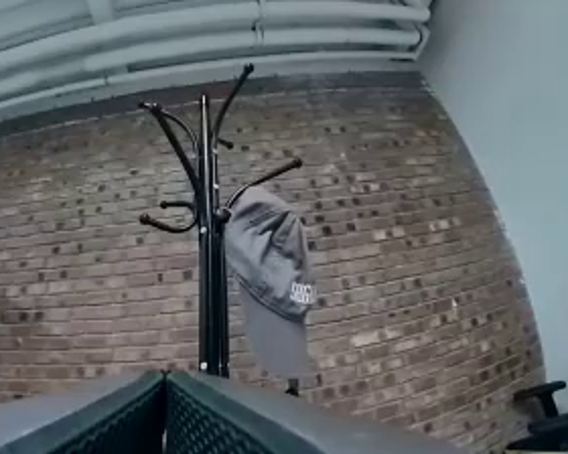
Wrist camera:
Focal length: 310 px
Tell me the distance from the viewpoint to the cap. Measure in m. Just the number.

0.44

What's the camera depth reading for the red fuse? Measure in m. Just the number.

Red fuse not visible.

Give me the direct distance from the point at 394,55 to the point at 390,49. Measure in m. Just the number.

0.05

